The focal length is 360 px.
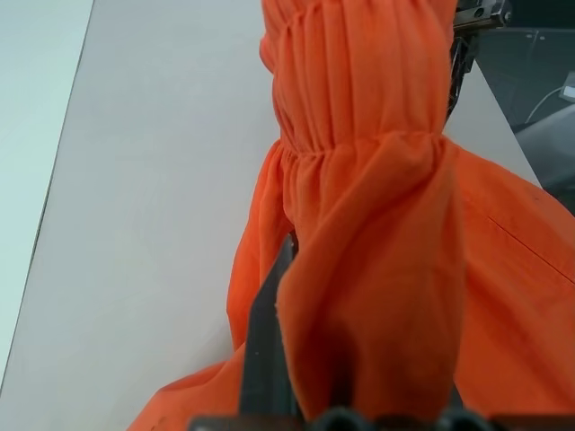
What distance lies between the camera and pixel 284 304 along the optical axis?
7.5 cm

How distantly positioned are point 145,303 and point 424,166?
0.21 m

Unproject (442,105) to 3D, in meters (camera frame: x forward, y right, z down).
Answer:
(0.076, 0.033, -0.024)

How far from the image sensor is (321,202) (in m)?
0.08

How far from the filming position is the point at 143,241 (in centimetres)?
25.3

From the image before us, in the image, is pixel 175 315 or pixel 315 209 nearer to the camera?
pixel 315 209

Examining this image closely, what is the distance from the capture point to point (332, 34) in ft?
0.23

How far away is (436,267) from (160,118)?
30.1cm

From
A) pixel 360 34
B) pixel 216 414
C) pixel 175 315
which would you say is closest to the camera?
pixel 360 34

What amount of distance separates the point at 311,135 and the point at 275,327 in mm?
42

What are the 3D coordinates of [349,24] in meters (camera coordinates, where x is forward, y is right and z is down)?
(0.071, 0.012, -0.038)

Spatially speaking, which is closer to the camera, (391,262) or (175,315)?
(391,262)

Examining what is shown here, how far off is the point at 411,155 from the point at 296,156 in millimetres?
25

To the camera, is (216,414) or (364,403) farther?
(216,414)

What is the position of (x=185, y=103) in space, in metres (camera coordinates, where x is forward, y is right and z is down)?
(0.332, -0.095, -0.105)

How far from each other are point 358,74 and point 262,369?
0.202 feet

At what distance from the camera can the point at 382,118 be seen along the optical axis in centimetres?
7.1

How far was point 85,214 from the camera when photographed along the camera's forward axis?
26.7 cm

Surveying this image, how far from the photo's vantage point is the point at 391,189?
2.95 inches

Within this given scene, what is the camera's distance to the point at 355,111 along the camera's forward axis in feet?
0.23

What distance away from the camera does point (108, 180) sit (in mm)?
285

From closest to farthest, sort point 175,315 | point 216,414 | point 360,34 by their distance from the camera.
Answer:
point 360,34 < point 216,414 < point 175,315

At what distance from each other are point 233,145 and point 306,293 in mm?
247
